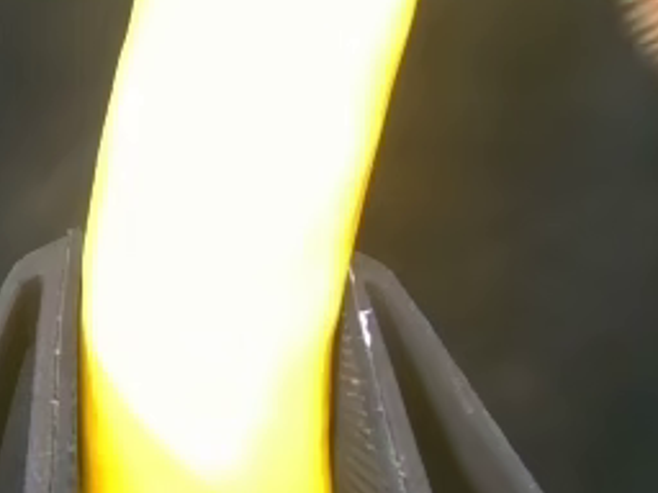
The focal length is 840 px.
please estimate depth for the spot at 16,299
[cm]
9.8
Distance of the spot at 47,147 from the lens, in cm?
18.8
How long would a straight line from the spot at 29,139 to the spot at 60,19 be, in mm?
30
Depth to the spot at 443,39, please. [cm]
21.6
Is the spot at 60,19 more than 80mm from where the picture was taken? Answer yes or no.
Yes
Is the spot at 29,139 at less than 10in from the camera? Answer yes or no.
Yes
